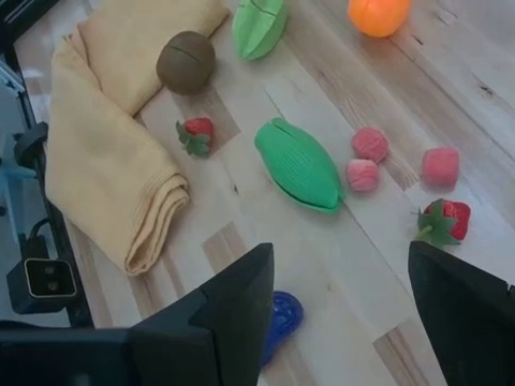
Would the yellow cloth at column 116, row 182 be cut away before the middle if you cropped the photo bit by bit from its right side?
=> No.
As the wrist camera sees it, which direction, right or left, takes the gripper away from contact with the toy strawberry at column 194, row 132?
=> Right.
